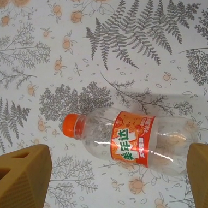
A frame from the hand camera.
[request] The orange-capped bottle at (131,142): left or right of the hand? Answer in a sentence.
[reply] The orange-capped bottle at (131,142) is positioned to the gripper's right.
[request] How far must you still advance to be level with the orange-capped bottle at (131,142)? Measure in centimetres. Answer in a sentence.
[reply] Measured along the approach axis, the fingertips are short of the orange-capped bottle at (131,142) by 10.1cm.
